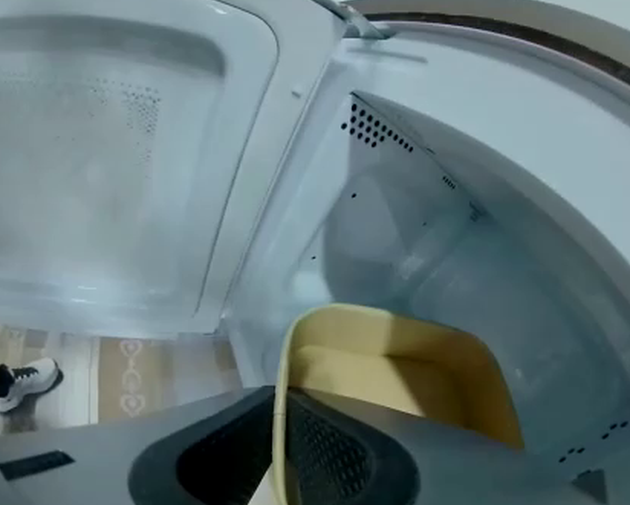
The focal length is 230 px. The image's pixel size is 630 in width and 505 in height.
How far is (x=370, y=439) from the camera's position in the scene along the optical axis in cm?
5.8

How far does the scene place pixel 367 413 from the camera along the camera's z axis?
0.08 metres

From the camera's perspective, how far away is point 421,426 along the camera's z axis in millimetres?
68

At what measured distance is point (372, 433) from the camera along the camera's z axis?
61 millimetres
